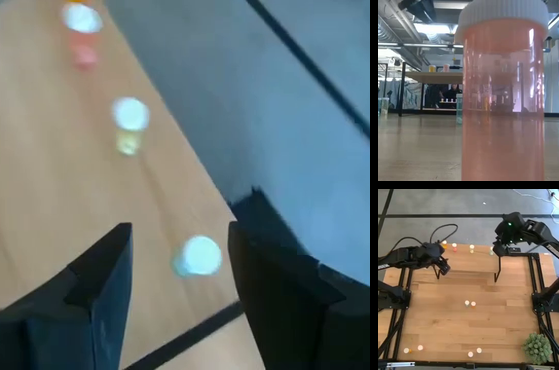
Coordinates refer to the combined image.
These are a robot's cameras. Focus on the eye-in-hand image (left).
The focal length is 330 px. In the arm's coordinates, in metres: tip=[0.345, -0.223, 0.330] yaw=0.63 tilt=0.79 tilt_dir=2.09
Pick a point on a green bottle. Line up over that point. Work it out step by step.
Green bottle: pixel (197, 256)
Going straight down, the gripper lands at: (137, 292)
Error right in the image ≈ 0.039 m
Error up in the image ≈ 0.020 m
Image right, in the arm's axes = (cos(yaw), sin(yaw)) = (cos(0.63), sin(0.63)) = (0.808, 0.589)
Image up, in the arm's axes = (-sin(yaw), cos(yaw)) = (-0.589, 0.808)
Move = error right × image right + error up × image up = 0.039 × (0.808, 0.589) + 0.020 × (-0.589, 0.808) = (0.020, 0.039) m
New position = tip + move = (0.345, -0.223) + (0.020, 0.039) = (0.365, -0.184) m
Distance to move = √(0.020² + 0.039²) = 0.044 m
Lined up to begin with (within 0.02 m)? 0.044 ≥ 0.02, so no
